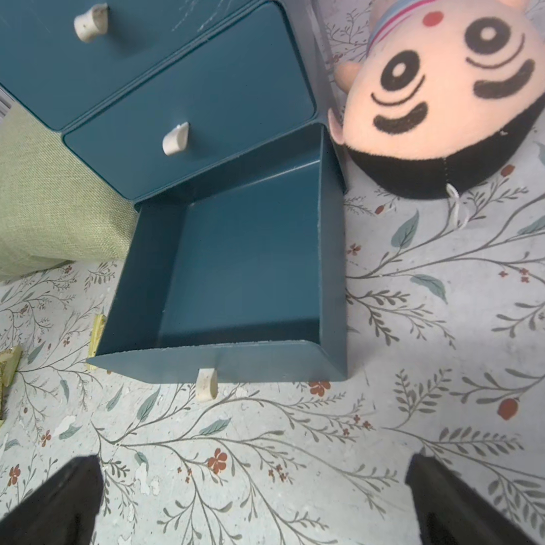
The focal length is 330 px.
Q: Which horizontal side of the robot's hand does the teal drawer chest near (183, 93) occupy in the photo?
A: Left.
Q: Say right or left: which way should the plush toy near (449, 89) move to be centred horizontally in this photo?
A: Left.
Q: Retreating from the plush toy near (449, 89): gripper down or up in the image?
A: Down.
